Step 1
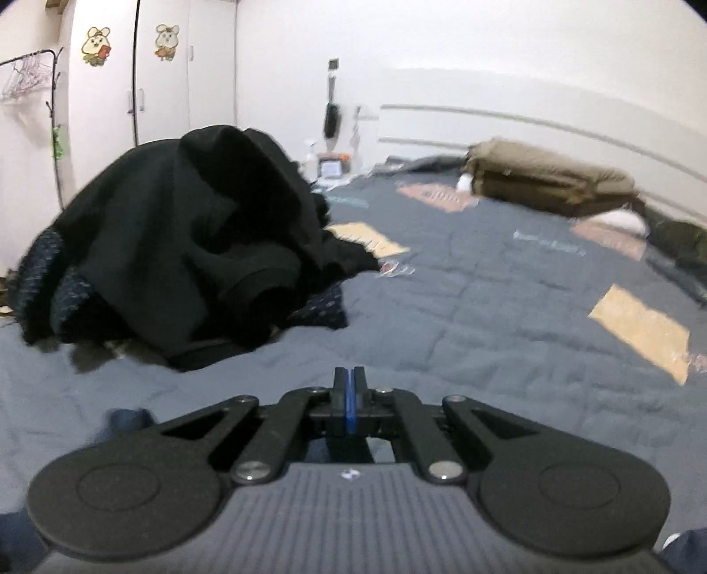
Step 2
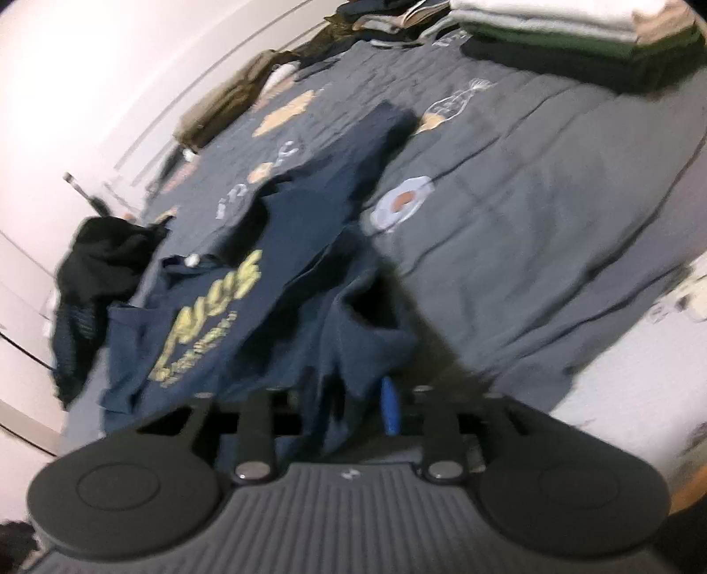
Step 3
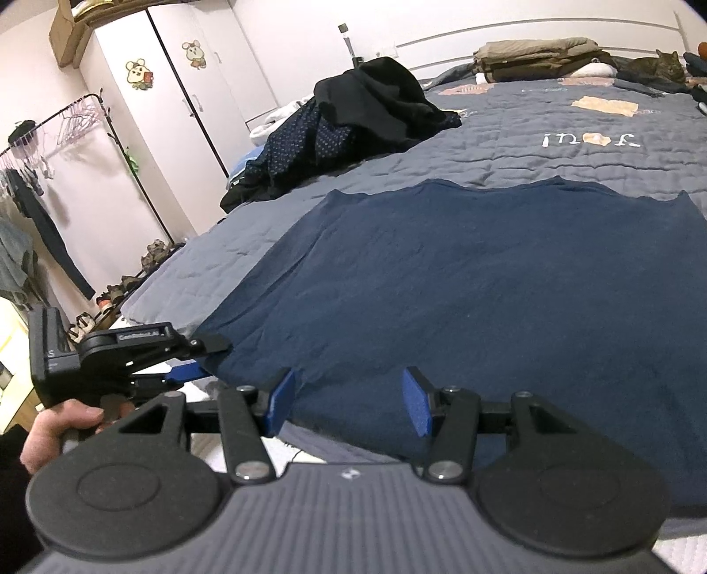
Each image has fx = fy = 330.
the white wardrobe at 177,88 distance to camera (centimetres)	160.8
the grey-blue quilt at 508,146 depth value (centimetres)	50.3
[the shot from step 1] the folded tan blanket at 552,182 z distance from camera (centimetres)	83.8
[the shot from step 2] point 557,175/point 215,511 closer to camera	point 215,511
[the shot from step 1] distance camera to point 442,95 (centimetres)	119.9
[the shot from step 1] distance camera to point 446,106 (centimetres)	120.6
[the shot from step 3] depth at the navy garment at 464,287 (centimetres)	25.4
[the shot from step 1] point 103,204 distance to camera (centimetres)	29.0
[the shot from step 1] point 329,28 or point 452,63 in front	point 452,63
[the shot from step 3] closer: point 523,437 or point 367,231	point 523,437
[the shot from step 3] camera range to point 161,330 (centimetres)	23.5
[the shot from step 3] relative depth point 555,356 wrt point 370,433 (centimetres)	-3.2
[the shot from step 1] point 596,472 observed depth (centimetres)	4.7
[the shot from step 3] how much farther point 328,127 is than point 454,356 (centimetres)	44.7
